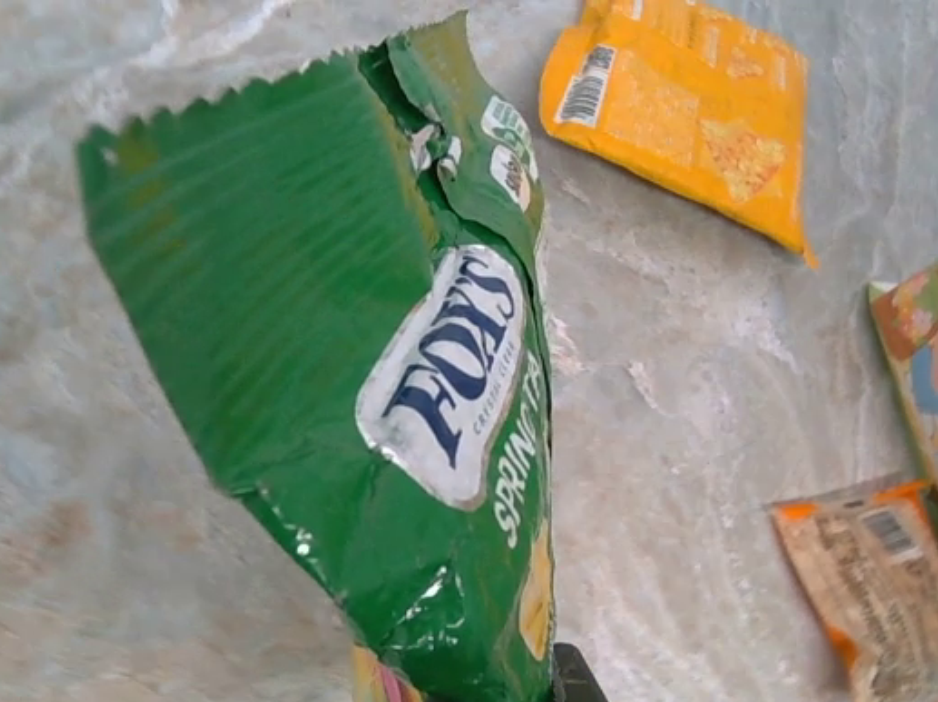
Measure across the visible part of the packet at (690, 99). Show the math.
Actual span ≈ 12.4 cm
Edge pixels: (562, 36), (802, 155)
Apparent span = sqrt((802 - 562)^2 + (155 - 36)^2) = 268 px
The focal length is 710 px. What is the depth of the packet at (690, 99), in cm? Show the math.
Depth = focal length * actual span / apparent span = 710 * 12.4 / 268 = 32.9 cm
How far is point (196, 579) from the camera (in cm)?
21.7
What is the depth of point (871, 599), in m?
0.272
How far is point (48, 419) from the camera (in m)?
0.217
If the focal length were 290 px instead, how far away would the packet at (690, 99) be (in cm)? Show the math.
Depth = focal length * actual span / apparent span = 290 * 12.4 / 268 = 13.4 cm
